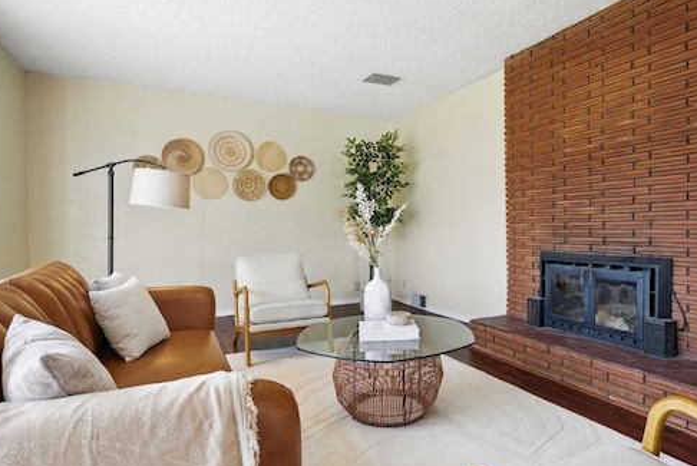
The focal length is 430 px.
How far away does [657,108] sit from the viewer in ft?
8.36

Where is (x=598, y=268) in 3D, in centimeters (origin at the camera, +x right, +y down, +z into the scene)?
(176, 25, 285)

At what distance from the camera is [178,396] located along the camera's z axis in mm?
1054

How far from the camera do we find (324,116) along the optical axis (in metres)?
5.64

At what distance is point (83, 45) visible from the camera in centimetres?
373

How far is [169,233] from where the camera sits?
16.3 feet

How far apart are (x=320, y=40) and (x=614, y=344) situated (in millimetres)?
3135

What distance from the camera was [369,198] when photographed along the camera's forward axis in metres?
5.25

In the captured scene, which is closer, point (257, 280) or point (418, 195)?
point (257, 280)

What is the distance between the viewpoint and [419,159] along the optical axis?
536cm

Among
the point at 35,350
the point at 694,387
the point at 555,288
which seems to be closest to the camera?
the point at 35,350

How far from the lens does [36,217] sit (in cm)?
454

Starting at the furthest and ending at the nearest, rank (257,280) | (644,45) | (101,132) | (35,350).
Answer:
(101,132) → (257,280) → (644,45) → (35,350)

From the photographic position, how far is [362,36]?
11.1 feet

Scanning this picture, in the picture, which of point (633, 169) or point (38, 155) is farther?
point (38, 155)

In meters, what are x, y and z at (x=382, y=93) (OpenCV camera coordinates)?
(0.40, -1.57, 4.82)

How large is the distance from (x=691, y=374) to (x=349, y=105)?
4334 mm

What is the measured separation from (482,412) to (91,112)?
4660 mm

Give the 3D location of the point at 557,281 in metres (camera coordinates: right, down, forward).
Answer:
(1.64, 0.38, 3.22)

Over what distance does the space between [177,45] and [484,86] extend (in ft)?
9.24

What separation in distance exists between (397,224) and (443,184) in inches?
41.4

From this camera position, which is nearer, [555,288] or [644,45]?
[644,45]

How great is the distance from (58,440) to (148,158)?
4.34 meters
